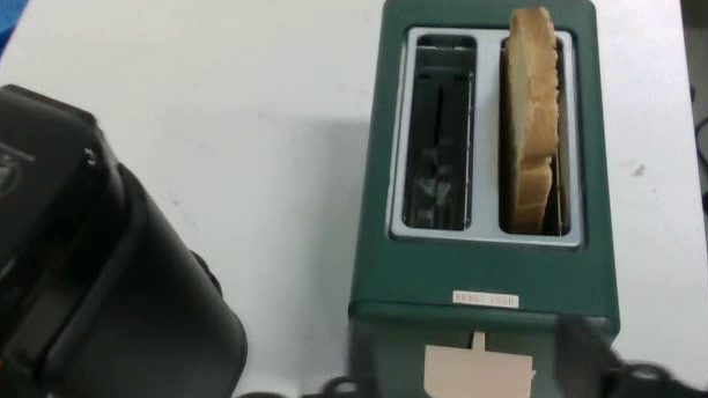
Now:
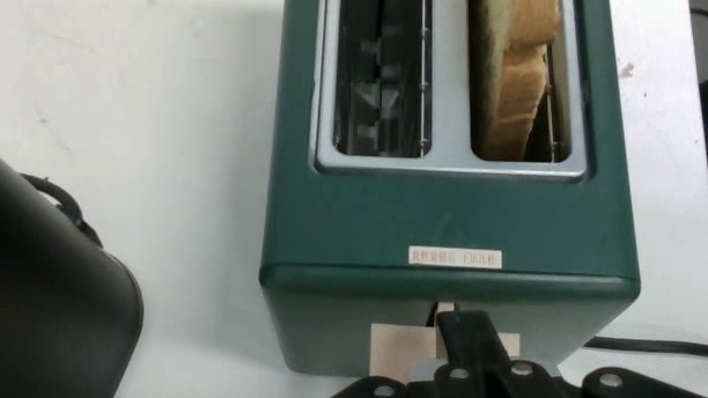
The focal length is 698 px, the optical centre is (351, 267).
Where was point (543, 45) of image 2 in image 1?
[549, 157]
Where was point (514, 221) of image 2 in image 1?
[528, 276]
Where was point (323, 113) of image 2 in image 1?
[395, 200]
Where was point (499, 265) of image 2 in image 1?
[516, 305]
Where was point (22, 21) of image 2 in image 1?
[161, 127]
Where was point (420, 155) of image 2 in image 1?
[463, 229]
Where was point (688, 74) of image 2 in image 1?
[691, 175]
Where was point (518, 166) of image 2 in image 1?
[533, 238]
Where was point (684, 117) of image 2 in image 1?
[686, 209]
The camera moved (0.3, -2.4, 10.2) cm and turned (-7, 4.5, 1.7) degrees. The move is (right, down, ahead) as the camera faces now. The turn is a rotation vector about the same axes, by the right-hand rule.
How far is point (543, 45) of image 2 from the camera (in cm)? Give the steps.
In image 1: (549, 157)
Lens distortion: small
Without the rotation = (549, 157) rotated by (7, -4.5, -1.7) degrees = (491, 65)
Shift in x = 491 - 543 = -52 px
Pixels from centre = 491 - 351 = 140 px
Depth = (focal length * move right - pixels from centre * move ahead) / shift = (698 * 0.3 - 140 * 10.2) / (-52) = (209.4 - 1428) / (-52) = -1218.6 / (-52) = 23.4 cm
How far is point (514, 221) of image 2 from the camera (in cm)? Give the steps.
In image 1: (528, 276)
Lens distortion: small
Without the rotation = (528, 276) rotated by (7, -4.5, -1.7) degrees = (470, 187)
Shift in x = 470 - 514 = -44 px
Pixels from centre = 470 - 351 = 119 px
Depth = (focal length * move right - pixels from centre * move ahead) / shift = (698 * 0.3 - 119 * 10.2) / (-44) = (209.4 - 1213.8) / (-44) = -1004.4 / (-44) = 22.8 cm
